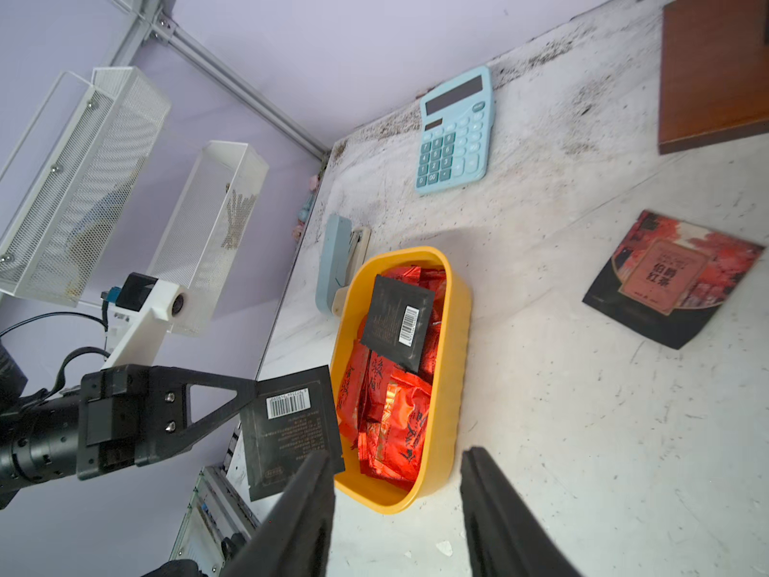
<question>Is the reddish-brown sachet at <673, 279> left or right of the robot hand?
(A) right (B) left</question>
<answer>A</answer>
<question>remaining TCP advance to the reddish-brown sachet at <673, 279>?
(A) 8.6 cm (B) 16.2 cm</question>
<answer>B</answer>
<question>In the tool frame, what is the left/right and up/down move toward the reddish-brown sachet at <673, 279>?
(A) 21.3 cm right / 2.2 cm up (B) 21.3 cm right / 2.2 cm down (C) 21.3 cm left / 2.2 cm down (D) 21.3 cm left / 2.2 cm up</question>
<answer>B</answer>
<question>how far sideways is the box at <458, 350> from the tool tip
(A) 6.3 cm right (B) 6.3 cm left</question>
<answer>A</answer>
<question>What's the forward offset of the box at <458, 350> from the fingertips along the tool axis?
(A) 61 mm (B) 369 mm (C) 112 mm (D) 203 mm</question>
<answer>D</answer>
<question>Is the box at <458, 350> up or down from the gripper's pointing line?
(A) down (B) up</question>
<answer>A</answer>
